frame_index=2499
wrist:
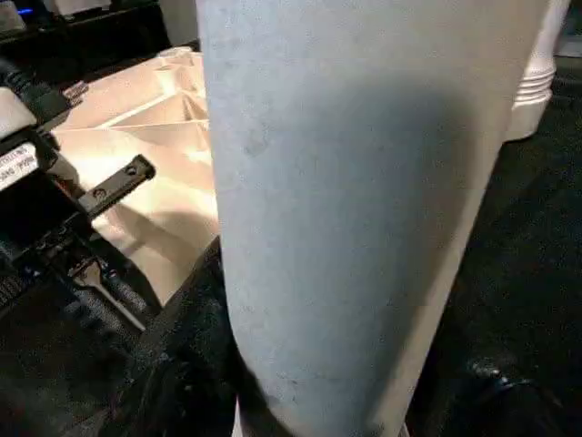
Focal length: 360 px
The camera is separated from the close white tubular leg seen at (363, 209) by 5.0 cm.
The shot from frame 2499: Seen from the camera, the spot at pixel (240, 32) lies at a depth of 4.4 cm.
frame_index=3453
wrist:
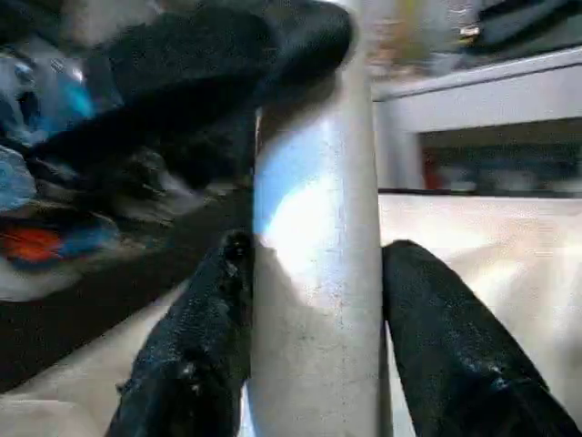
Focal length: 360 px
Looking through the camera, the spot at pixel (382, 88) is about 62.7 cm away.
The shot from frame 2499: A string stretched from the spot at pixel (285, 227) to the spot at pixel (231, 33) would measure 2.7 cm.
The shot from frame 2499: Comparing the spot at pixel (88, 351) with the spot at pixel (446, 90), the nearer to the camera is the spot at pixel (446, 90).
